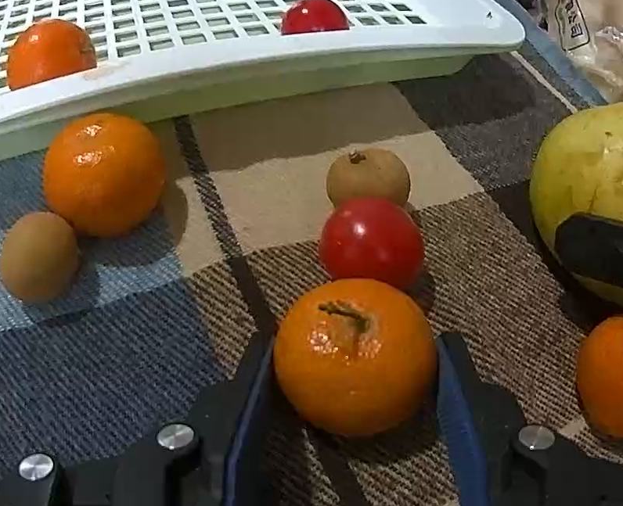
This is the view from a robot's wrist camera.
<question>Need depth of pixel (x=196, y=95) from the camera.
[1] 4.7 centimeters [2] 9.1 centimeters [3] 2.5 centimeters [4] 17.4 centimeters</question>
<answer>4</answer>
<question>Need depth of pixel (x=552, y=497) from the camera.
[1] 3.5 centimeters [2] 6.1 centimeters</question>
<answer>2</answer>
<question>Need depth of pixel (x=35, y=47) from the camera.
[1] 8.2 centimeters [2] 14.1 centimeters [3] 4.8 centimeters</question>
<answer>2</answer>
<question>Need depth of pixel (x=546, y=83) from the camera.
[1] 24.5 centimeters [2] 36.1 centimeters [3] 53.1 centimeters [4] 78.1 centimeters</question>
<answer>1</answer>
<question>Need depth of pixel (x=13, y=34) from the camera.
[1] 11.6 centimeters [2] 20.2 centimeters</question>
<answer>2</answer>
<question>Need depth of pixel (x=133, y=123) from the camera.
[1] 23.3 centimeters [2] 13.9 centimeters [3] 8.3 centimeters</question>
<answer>2</answer>
